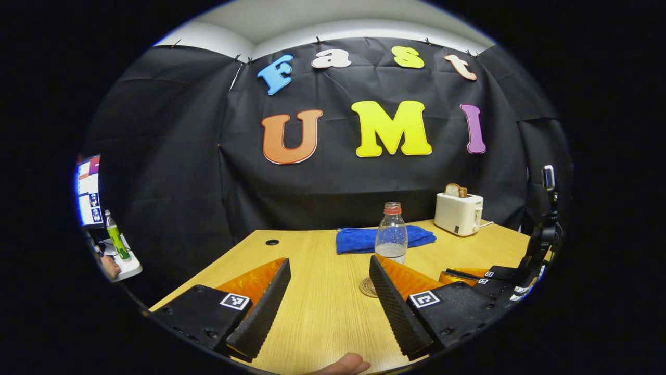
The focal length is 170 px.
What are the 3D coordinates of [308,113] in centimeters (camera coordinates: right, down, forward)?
(-10.3, -38.0, 64.8)

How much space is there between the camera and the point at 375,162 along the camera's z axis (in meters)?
0.62

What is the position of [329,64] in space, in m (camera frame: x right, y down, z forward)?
(-0.012, -0.736, 0.618)

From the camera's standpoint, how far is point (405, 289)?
0.08m

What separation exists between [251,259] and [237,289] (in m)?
0.41

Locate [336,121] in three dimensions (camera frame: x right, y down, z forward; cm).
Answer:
(1.8, -32.4, 63.1)

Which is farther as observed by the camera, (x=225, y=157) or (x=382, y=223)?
(x=225, y=157)

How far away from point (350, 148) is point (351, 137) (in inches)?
2.06

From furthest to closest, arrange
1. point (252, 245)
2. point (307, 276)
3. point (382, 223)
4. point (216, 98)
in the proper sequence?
point (216, 98), point (252, 245), point (307, 276), point (382, 223)

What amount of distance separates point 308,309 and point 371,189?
1.661 ft

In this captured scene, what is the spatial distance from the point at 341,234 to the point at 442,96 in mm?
888

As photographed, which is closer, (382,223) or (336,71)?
(382,223)

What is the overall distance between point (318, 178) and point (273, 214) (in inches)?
10.50

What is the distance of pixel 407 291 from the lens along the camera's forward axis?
7.8 cm

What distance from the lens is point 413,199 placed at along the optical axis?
62.5 cm

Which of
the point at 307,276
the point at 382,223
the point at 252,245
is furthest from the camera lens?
the point at 252,245

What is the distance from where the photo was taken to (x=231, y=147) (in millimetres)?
657

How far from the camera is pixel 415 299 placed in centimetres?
6.2

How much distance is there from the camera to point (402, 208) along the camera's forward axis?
636 mm

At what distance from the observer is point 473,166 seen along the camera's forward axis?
21.95 inches

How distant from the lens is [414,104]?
22.95 inches

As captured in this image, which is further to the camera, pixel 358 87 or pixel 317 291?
pixel 358 87

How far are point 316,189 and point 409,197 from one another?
0.38m
